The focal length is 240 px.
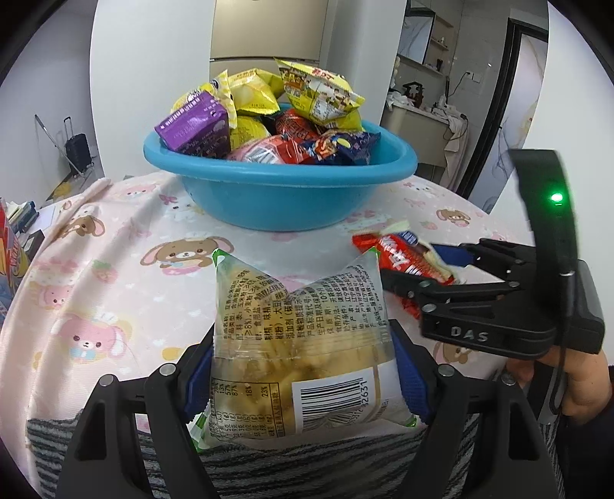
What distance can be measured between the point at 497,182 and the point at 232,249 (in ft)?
6.970

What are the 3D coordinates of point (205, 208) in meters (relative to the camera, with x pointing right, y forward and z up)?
(-0.111, 0.238, 0.055)

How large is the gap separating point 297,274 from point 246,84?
0.284 m

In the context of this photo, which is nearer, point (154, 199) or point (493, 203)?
point (154, 199)

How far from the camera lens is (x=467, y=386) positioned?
0.057 metres

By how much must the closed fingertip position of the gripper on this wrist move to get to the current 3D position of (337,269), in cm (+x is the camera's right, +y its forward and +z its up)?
(3.1, 9.9, 2.5)

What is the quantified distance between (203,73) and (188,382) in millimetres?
1710

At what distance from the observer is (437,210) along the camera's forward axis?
1.180 feet

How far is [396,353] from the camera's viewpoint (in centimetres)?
8.9

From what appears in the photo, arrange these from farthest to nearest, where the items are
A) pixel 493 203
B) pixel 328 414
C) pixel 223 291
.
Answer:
pixel 493 203 → pixel 223 291 → pixel 328 414

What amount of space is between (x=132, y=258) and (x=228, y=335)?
0.191 meters

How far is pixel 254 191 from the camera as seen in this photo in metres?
0.183

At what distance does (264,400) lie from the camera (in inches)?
2.95

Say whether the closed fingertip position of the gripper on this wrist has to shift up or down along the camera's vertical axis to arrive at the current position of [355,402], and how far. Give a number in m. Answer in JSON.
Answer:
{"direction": "down", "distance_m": 0.021}

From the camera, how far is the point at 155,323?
159 mm

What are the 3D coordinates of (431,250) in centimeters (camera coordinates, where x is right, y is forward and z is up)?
(11.0, 18.6, 0.8)

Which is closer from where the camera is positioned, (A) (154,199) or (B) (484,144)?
(A) (154,199)

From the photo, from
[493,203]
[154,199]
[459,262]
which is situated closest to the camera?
[459,262]

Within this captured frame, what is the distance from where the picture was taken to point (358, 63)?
947 mm

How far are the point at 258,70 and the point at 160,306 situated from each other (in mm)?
351

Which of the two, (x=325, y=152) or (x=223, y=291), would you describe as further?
(x=325, y=152)

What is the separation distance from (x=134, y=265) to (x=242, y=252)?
0.389ft

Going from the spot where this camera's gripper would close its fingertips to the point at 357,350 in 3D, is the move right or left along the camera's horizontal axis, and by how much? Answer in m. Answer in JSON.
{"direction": "right", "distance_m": 0.021}

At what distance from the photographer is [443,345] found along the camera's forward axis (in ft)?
0.570

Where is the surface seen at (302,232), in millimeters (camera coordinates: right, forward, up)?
(-4, 262, 29)

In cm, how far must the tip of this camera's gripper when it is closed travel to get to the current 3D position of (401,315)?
10.7

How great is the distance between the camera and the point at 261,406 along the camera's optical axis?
0.244 feet
